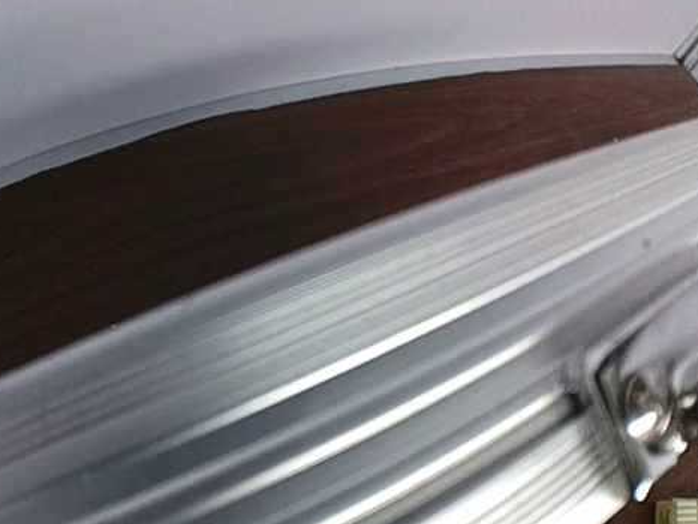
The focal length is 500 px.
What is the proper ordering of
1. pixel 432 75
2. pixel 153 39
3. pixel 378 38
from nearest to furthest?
pixel 153 39
pixel 378 38
pixel 432 75

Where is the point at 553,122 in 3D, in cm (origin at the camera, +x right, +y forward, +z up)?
(18.2, 41.9, 12.9)

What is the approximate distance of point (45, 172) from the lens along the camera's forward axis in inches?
12.11

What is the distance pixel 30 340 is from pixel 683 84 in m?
0.722

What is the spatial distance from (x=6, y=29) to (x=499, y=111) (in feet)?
1.226

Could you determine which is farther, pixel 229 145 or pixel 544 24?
pixel 544 24

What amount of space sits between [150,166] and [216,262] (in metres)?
0.090

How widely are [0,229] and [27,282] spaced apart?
49 millimetres

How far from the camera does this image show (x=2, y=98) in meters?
0.270

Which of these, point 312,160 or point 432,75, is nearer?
point 312,160

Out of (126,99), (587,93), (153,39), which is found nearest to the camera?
(153,39)

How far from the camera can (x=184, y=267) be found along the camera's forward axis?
11.56 inches

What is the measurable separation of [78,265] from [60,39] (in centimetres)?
14.4

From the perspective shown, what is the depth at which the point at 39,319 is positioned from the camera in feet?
0.858

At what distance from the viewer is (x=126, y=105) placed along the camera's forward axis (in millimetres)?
334

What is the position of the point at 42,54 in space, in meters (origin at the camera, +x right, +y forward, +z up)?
(-0.192, 0.263, 0.136)

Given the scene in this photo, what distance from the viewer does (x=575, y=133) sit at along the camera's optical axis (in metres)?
0.418

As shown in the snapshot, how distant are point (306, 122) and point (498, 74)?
0.647ft

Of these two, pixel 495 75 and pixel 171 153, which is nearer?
pixel 171 153

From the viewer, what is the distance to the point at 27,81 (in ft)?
0.895

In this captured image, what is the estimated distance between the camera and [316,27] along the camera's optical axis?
0.350 m

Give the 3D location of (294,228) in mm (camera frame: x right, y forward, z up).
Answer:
(-35, 319, 21)

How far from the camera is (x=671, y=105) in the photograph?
488mm
